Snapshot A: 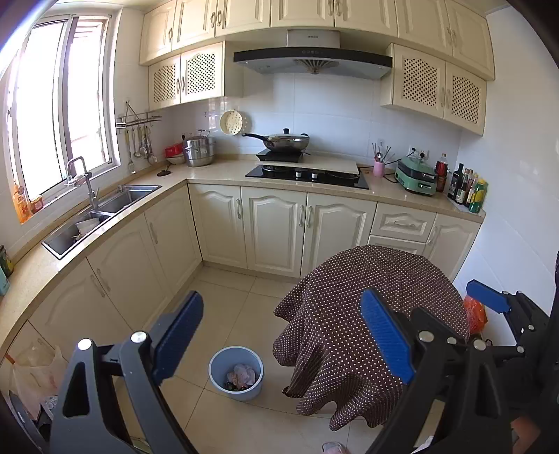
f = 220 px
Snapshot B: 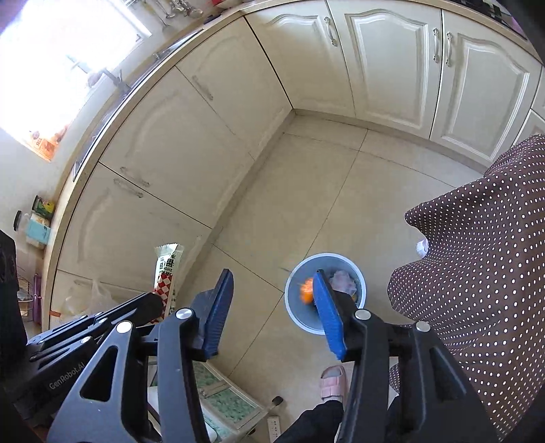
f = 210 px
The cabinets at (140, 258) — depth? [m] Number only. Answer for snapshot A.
0.954

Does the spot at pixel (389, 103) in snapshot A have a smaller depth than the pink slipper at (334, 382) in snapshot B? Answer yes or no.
no

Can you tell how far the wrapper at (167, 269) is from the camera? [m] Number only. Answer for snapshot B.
0.139

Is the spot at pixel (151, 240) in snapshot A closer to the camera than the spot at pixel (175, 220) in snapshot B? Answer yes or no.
no

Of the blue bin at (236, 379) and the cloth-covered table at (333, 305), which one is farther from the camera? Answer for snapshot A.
blue bin

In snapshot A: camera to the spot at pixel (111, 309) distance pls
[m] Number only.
0.746

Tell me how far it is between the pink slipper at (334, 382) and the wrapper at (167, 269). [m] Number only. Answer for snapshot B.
0.793

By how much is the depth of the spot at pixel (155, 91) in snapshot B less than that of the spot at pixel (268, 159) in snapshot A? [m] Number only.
0.735

